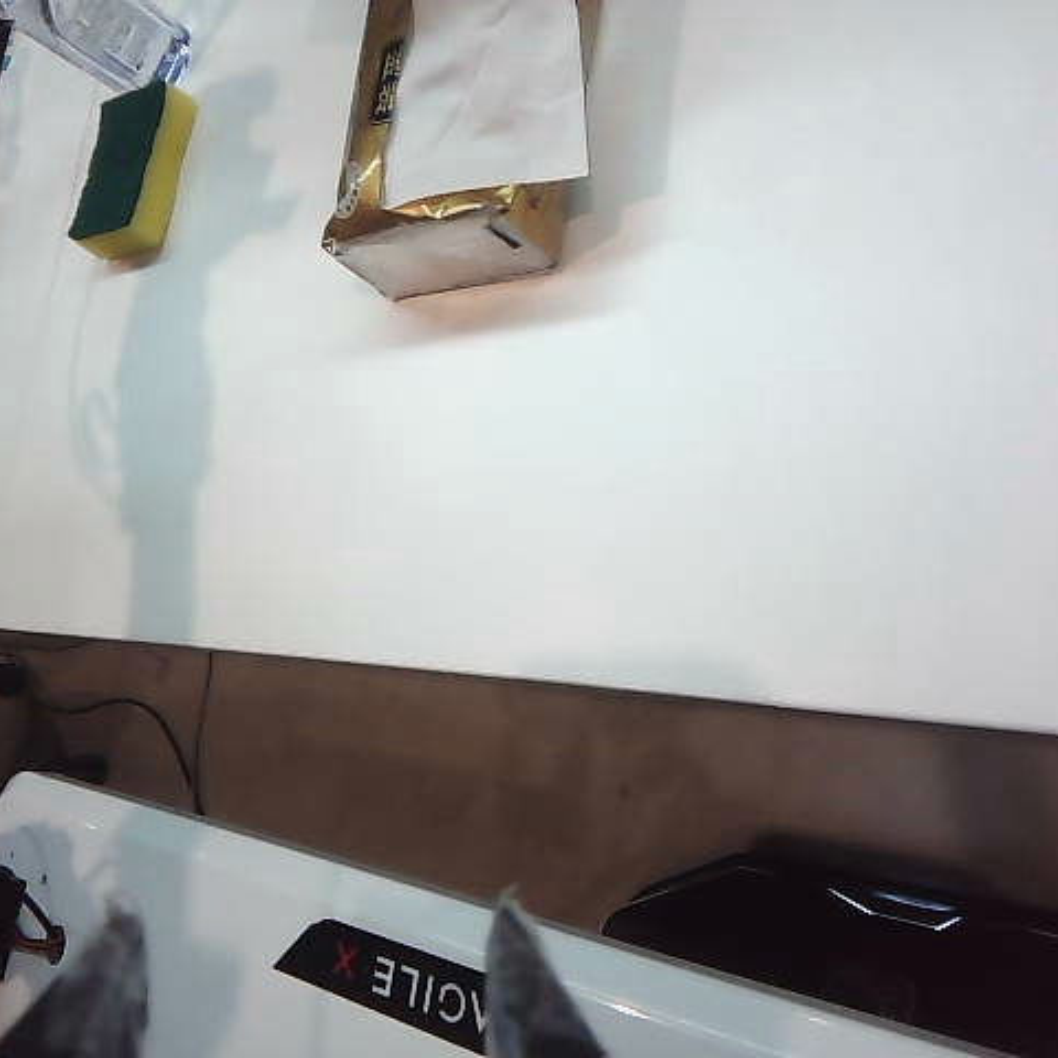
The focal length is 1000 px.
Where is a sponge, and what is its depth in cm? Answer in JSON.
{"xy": [146, 122], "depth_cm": 65.2}
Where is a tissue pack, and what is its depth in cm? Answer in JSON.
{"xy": [470, 236], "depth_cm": 41.8}
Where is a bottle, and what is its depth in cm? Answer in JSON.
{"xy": [122, 42], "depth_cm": 66.8}
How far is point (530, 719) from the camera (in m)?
1.34
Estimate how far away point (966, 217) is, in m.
0.33
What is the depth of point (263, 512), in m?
0.52
